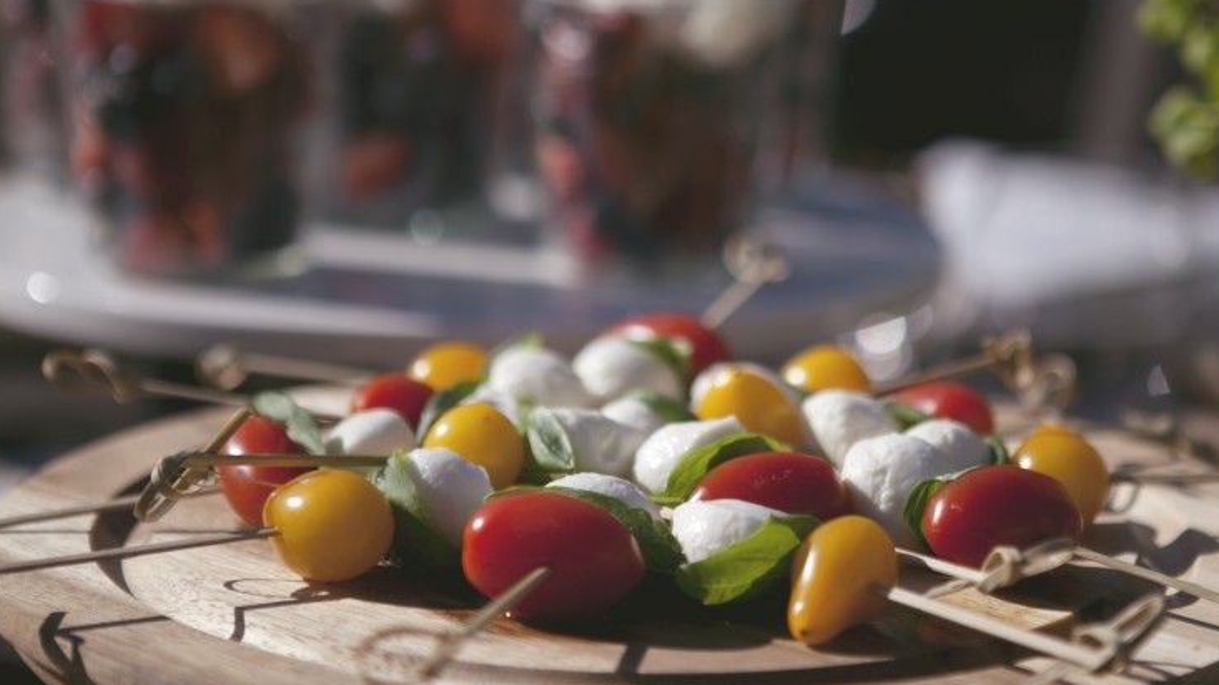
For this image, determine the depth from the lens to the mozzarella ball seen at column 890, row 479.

About 467 mm.

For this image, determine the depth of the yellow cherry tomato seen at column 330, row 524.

About 443 mm.

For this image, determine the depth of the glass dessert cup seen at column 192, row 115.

About 684 mm.

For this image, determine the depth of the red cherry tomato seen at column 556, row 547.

About 430 mm.

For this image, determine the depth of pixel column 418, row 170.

About 771 mm.

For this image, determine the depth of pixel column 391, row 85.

About 765 mm.

